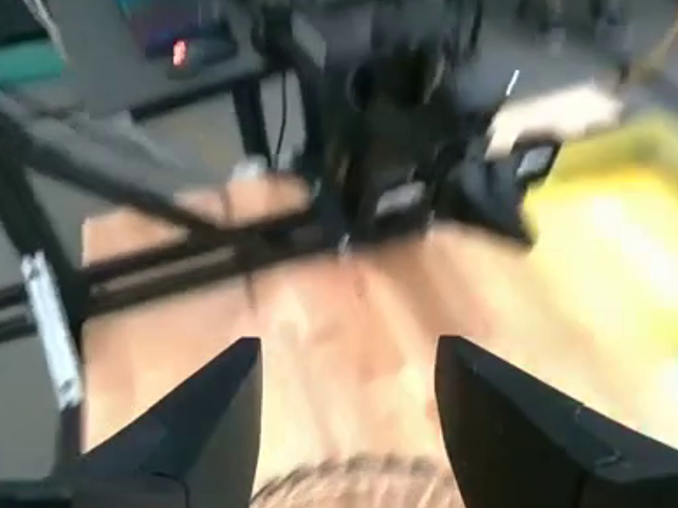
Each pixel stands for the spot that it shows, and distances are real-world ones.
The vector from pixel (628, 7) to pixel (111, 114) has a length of 2771 mm.
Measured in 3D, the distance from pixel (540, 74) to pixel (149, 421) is 2642 mm.
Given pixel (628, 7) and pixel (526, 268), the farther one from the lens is pixel (628, 7).
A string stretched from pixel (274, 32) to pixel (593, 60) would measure 2170 mm.
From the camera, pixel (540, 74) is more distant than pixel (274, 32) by 1720 mm.
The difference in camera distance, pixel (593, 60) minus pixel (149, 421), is 2421 mm.
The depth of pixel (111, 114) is 821 mm.
